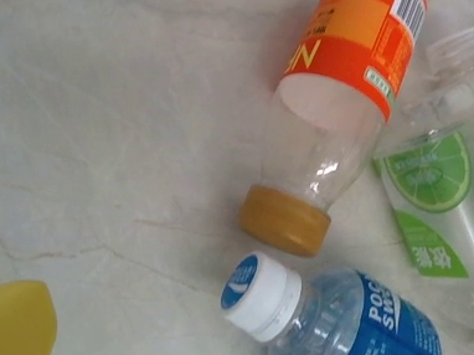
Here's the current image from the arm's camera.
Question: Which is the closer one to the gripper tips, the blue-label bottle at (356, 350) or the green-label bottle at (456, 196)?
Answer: I'd say the blue-label bottle.

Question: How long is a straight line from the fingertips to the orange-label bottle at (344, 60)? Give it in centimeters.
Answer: It's 15.0 centimeters.

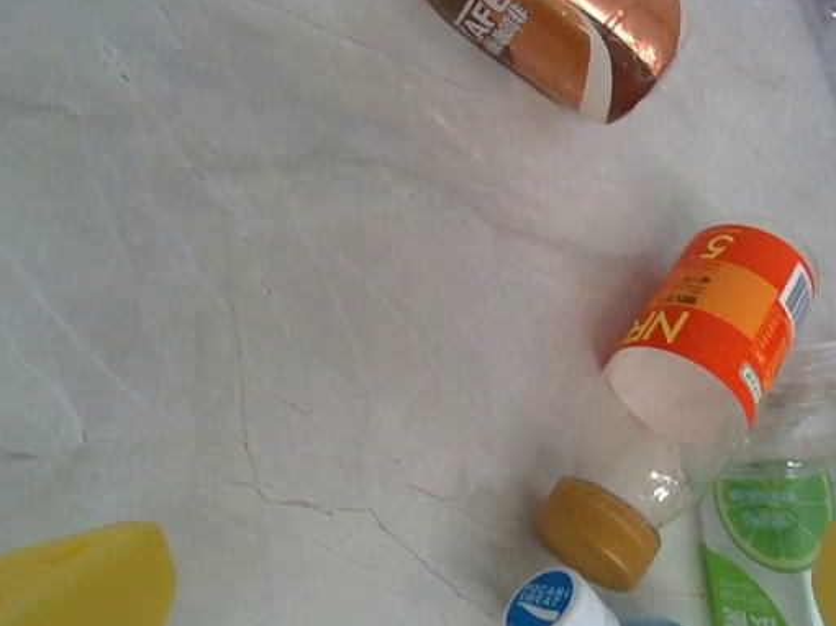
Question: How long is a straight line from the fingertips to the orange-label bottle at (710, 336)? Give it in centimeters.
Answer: It's 16.3 centimeters.

